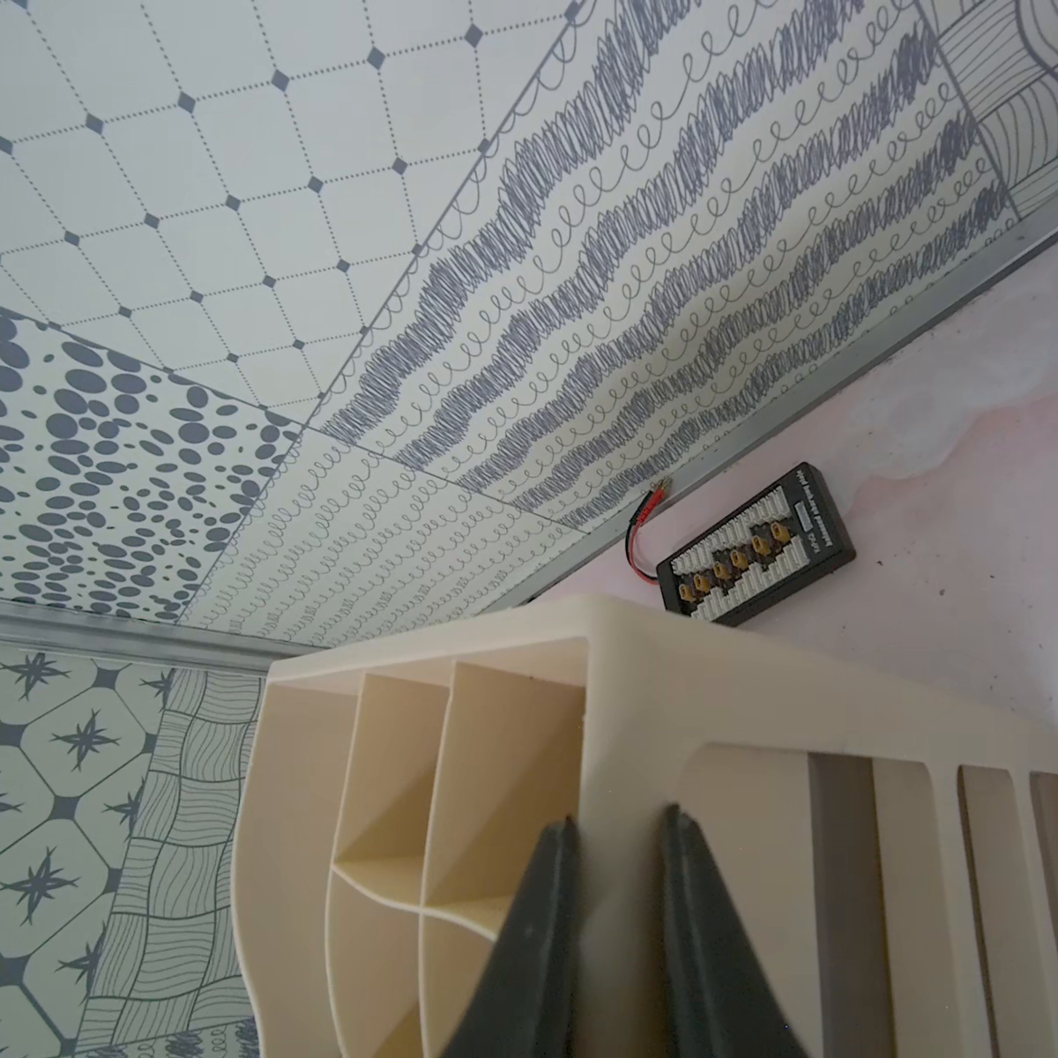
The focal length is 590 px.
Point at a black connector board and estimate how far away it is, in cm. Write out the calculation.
Pixel: (775, 545)
Edge pixels: (728, 515), (778, 601)
Span in the image = sqrt((778 - 728)^2 + (601 - 515)^2) = 99 px
True span: about 6.9 cm
Distance = focal length * true span / span in the image = 590 * 6.9 / 99 = 41.1 cm
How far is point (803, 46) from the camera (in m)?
0.274
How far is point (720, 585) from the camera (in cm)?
42.3
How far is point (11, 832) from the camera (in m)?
0.523
